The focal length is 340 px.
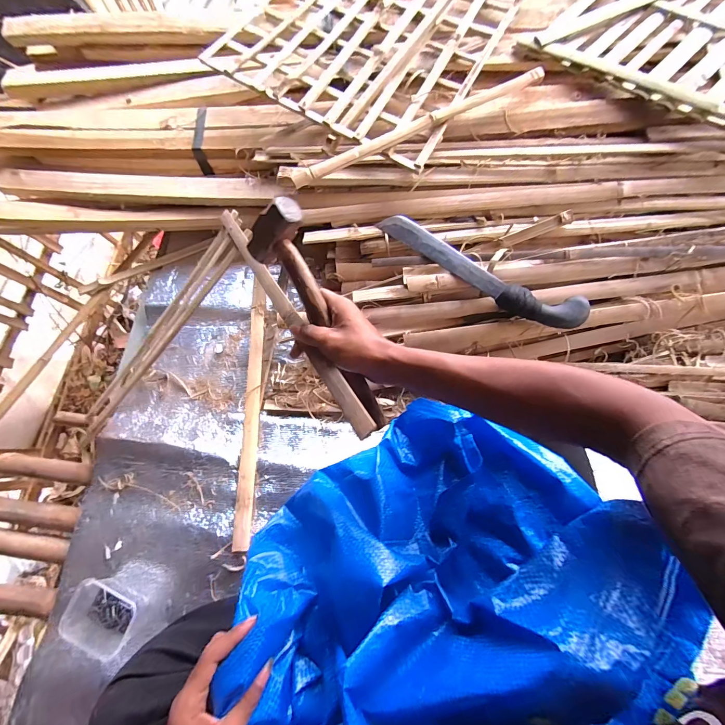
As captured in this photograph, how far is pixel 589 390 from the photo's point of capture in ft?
0.89

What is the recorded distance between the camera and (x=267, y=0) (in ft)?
2.46

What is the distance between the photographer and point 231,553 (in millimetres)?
552

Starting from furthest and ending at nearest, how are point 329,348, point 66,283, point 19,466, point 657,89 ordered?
point 66,283 > point 19,466 > point 657,89 > point 329,348

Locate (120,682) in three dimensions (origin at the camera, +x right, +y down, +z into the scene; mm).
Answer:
(-246, 325, 341)

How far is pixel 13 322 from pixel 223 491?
3.248ft

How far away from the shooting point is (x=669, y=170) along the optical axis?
1.982ft

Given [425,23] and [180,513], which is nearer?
[180,513]

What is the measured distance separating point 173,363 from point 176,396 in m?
0.07

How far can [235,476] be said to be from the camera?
60.0cm

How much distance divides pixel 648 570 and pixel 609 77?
2.543 ft

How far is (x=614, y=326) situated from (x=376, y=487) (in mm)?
501

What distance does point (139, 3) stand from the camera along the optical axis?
1423 millimetres

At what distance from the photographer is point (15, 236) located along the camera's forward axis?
3.330ft

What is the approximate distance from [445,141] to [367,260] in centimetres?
26.9

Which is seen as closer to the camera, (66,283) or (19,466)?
(19,466)

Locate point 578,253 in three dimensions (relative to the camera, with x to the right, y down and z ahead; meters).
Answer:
(0.366, -0.186, 0.568)

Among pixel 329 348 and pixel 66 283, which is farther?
pixel 66 283

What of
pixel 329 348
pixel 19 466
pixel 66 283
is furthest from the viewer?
pixel 66 283

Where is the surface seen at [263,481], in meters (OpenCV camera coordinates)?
(-0.174, 0.210, 0.591)

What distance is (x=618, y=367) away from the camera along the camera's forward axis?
0.56 metres

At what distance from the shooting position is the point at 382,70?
2.083 ft

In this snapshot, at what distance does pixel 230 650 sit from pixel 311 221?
25.54 inches
